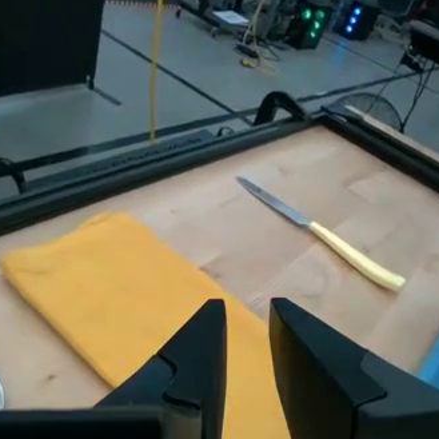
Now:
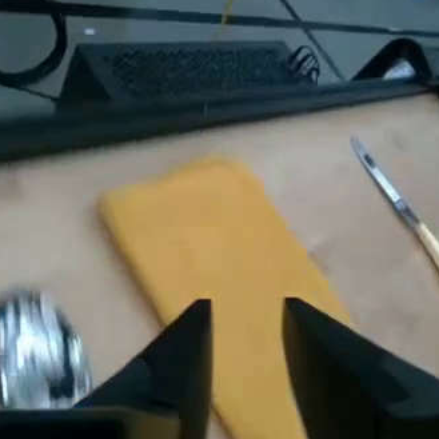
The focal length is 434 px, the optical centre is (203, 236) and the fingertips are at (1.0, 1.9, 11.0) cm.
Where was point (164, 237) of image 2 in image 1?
[58, 279]
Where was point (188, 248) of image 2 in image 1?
[84, 285]
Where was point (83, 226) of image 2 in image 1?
out of view
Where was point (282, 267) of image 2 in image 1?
[174, 282]
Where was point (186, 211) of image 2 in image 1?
[77, 257]
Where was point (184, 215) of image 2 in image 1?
[76, 260]
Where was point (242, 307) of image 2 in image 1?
[138, 318]
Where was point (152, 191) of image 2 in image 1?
[45, 249]
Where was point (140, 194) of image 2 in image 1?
[34, 252]
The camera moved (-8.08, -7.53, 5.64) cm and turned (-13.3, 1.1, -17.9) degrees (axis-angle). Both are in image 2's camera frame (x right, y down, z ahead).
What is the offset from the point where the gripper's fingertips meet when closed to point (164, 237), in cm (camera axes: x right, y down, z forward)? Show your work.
In image 1: (58, 279)
Lens distortion: small
Without the rotation = (58, 279) rotated by (13.3, -1.1, 17.9) degrees = (56, 130)
Parallax in x = 56 − 164 = -108 px
Pixels from centre = 56 − 203 = -147 px
Depth = (focal length × move right − pixels from centre × move ahead) / parallax = (434 × (-8.08) − (-147) × 5.64) / (-108) = (-3506.72 − (-829.08)) / (-108) = -2677.64 / (-108) = 24.8 cm
Right of the camera = (x − centre x) × depth / focal length = (164 − 203) × 24.8 / 434 = -2.2 cm
Down from the camera = (y − centre y) × depth / focal length = (237 − 236) × 24.8 / 434 = 0.1 cm
From the fingertips = (right, down, depth) − fingertips = (-2.2, 0.1, 24.8) − (1.0, 1.9, 11.0) = (-3.2, -1.8, 13.8) cm
Is that point where the fingertips would close? no
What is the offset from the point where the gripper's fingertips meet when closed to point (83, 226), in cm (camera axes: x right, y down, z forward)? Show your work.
In image 1: out of view, so can't triangulate
Depth by eye ≈ 24.1 cm
Right of the camera = (x − centre x) × depth / focal length = (83 − 203) × 24.1 / 434 = -6.7 cm
Down from the camera = (y − centre y) × depth / focal length = (226 − 236) × 24.1 / 434 = -0.6 cm
From the fingertips = (right, down, depth) − fingertips = (-6.7, -0.6, 24.1) − (1.0, 1.9, 11.0) = (-7.7, -2.5, 13.1) cm
Is that point where the fingertips would close? no
